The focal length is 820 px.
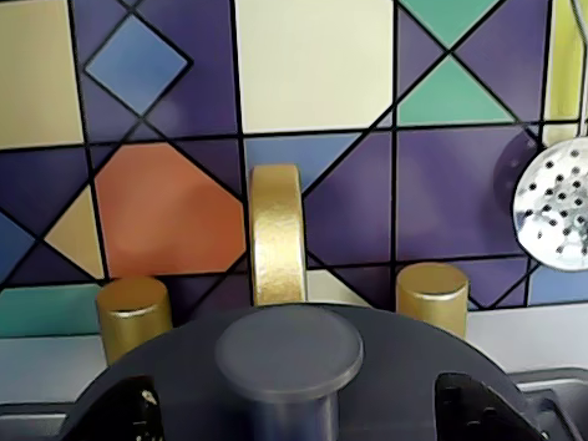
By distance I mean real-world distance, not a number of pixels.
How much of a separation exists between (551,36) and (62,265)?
0.206 metres

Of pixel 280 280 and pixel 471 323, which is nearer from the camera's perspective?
pixel 280 280

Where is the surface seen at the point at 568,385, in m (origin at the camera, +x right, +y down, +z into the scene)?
(0.102, 0.061, 0.293)

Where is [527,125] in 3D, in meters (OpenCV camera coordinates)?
(0.090, -0.037, 0.311)

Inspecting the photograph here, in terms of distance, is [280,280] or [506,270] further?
[506,270]

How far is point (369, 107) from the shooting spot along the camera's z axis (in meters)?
0.302

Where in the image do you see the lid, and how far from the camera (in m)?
[346,440], 0.156 m

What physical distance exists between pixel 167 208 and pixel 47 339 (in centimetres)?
7.7

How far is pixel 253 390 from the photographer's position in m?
0.140

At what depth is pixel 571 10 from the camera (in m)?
0.293

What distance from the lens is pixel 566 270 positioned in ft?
1.053

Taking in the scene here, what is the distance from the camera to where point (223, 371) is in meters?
0.146

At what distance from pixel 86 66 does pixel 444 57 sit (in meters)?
0.128

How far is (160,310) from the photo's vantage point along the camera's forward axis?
0.297 m

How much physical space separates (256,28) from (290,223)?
0.276ft

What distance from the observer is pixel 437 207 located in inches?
12.68

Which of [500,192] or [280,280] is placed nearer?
[280,280]

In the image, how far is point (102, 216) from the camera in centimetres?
31.3
